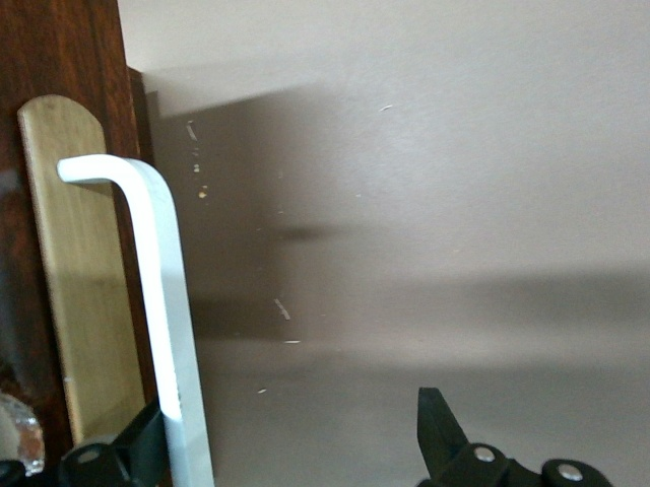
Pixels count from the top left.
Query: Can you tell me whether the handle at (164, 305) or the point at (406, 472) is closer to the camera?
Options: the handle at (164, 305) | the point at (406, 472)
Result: the handle at (164, 305)
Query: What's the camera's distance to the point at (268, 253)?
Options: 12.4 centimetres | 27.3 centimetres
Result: 27.3 centimetres
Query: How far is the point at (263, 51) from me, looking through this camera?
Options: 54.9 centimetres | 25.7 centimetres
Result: 25.7 centimetres
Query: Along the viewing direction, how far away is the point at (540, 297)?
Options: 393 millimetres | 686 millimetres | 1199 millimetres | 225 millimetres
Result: 225 millimetres
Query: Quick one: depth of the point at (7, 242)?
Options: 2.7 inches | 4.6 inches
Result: 4.6 inches
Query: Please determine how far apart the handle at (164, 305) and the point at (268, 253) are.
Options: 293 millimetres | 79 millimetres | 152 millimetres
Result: 152 millimetres
